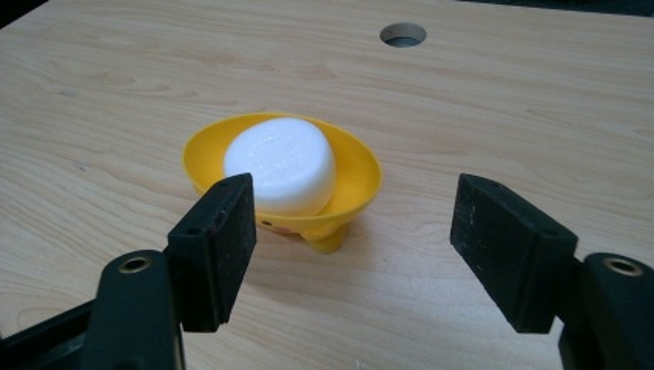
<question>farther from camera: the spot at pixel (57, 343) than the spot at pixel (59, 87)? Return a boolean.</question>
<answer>false</answer>
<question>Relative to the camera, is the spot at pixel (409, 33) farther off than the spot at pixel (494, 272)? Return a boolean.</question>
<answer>true</answer>
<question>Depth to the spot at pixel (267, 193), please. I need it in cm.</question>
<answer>17.9cm</answer>
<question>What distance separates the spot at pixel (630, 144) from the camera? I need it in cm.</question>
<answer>24.9cm</answer>
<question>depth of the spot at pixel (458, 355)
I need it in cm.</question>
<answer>17.9cm</answer>
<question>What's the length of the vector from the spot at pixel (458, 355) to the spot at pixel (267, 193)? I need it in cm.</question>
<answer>13.4cm</answer>
